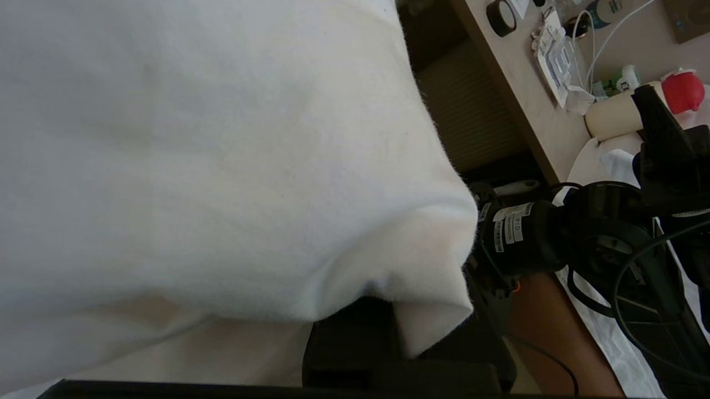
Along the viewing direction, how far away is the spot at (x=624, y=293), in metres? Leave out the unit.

0.352

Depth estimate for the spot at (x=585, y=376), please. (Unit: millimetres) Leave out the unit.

592

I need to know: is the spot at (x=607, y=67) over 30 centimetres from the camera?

yes

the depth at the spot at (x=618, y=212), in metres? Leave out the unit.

0.331

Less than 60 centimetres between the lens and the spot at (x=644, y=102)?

yes

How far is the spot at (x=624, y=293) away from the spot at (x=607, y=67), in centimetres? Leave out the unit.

64.5

